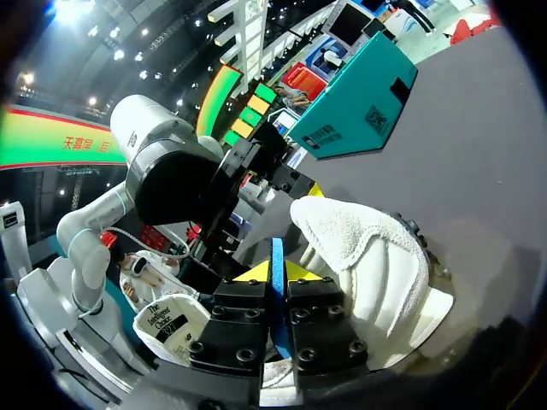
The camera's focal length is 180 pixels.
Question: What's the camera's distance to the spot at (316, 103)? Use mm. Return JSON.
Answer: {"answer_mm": 295}

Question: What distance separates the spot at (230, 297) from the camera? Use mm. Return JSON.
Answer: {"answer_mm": 70}

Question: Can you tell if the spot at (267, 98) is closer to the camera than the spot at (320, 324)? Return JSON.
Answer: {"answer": false}

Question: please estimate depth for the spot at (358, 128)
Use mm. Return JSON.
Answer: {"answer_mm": 283}

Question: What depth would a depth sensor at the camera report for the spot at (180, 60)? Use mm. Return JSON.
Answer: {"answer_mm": 4206}

